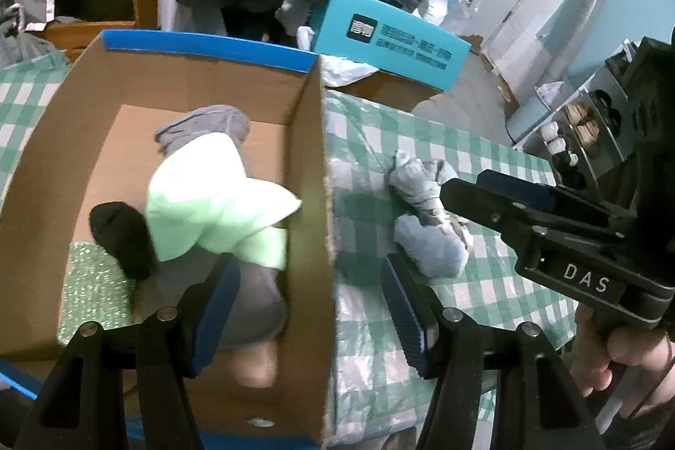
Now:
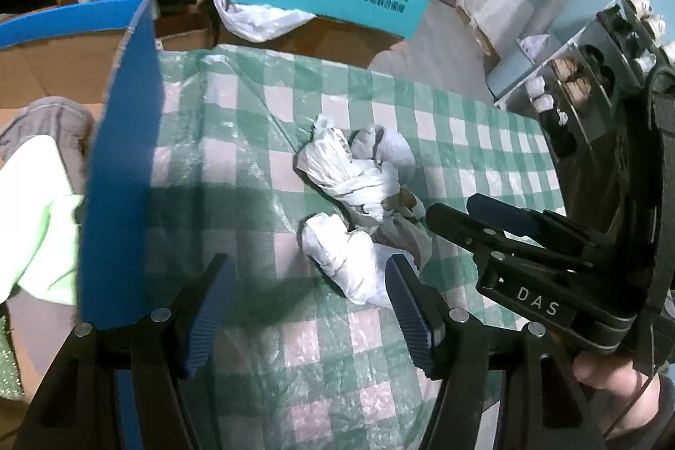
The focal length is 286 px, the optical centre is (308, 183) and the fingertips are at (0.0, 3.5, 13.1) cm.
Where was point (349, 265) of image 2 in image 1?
[427, 249]
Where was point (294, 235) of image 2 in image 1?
[388, 229]
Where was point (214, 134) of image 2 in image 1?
[336, 155]
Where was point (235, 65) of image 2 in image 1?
[342, 107]
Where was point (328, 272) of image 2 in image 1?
[412, 253]
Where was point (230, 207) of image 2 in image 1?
[350, 205]
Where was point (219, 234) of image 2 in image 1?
[345, 222]
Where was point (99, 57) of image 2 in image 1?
[262, 84]
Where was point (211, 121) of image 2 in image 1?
[334, 146]
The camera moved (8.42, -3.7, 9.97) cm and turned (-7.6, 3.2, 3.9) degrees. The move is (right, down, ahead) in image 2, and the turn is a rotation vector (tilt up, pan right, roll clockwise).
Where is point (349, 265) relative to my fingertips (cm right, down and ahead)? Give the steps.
Match in image 1: (427, 249)
Lens distortion: small
Corrected for the turn = (427, 249) rotated by (7.6, -3.2, -3.9) degrees = (409, 202)
Parallax in y = 202 - 265 = -63 px
Pixels from centre = 202 - 183 = 19 px
Depth = (focal length * move down - pixels from centre * move ahead) / parallax = (286 * (-3.7) - 19 * 9.97) / (-63) = (-1058.2 - 189.43) / (-63) = -1247.63 / (-63) = 19.8 cm
Right of the camera ~ 3.0 cm
Down from the camera ~ 5.9 cm
Offset = (right, down, depth) - fingertips = (3.0, 5.9, 19.8) - (0.0, 3.5, 13.1) = (3.0, 2.4, 6.7) cm
Between the fingers? no
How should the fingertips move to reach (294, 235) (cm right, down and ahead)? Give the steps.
Match in image 1: (388, 229)
Lens distortion: small
Corrected for the turn = (388, 229) rotated by (7.6, -3.2, -3.9) degrees = (372, 185)
Parallax in x = 372 - 294 = 78 px
Pixels from centre = 372 - 308 = 64 px
Depth = (focal length * move right - pixels from centre * move ahead) / parallax = (286 * 8.42 - 64 * 9.97) / 78 = (2408.12 - 638.08) / 78 = 1770.04 / 78 = 22.7 cm
Right of the camera = (x - centre x) * depth / focal length = (294 - 308) * 22.7 / 286 = -1.1 cm
Down from the camera = (y - centre y) * depth / focal length = (235 - 183) * 22.7 / 286 = 4.1 cm
Offset = (right, down, depth) - fingertips = (-1.1, 4.1, 22.7) - (0.0, 3.5, 13.1) = (-1.1, 0.6, 9.6) cm
Between the fingers? no
